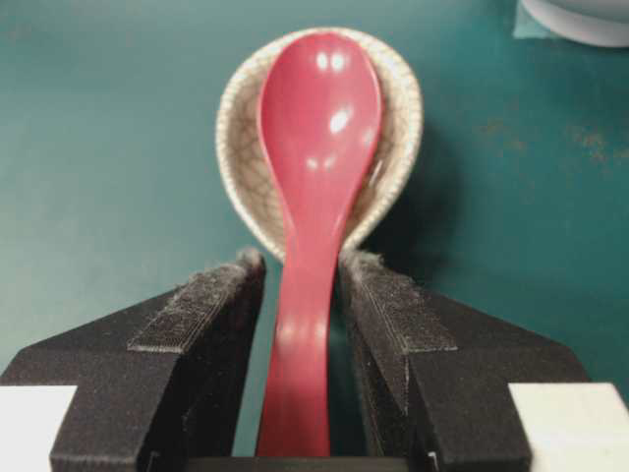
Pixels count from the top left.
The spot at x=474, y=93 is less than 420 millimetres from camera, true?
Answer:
yes
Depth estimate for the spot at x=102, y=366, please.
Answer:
roughly 9.1 centimetres
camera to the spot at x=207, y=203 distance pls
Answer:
roughly 20.5 centimetres
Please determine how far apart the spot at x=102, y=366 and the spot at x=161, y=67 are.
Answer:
roughly 17.7 centimetres
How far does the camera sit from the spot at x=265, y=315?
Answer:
roughly 18.1 centimetres
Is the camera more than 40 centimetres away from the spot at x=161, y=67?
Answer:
no
